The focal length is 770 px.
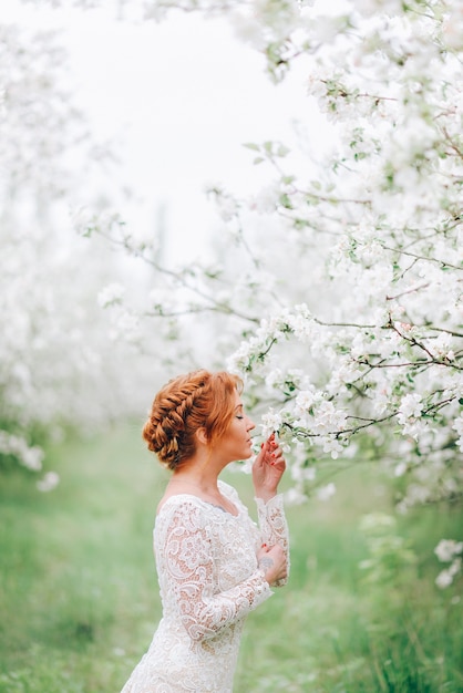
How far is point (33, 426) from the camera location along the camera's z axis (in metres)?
15.0

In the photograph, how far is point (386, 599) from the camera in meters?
6.08

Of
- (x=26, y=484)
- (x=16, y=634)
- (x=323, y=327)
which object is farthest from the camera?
(x=26, y=484)

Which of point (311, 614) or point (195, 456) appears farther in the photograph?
point (311, 614)

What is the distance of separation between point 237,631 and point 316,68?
6.48ft

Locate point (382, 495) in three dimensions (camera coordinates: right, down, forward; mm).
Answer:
(1955, 1926, 9953)

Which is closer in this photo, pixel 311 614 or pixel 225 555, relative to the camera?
pixel 225 555

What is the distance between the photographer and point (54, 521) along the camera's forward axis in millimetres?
9406

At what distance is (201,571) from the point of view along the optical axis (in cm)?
249

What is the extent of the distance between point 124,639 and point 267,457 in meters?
3.47

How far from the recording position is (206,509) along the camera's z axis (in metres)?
2.62

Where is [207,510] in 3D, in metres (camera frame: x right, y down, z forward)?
(-0.08, 0.56, 2.62)

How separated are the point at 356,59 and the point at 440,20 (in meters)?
0.27

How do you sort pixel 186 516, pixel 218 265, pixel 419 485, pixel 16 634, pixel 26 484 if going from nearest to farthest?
pixel 186 516, pixel 218 265, pixel 16 634, pixel 419 485, pixel 26 484

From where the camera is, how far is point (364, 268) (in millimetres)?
3248

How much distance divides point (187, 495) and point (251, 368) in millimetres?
622

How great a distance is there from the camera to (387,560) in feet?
20.4

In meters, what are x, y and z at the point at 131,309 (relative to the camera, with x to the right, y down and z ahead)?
(-0.56, -0.21, 4.27)

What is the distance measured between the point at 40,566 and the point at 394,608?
11.0ft

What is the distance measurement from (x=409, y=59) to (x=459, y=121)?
0.77ft

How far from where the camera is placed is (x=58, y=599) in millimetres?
6332

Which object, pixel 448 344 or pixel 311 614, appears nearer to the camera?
pixel 448 344

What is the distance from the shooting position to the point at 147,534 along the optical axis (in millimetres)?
8898
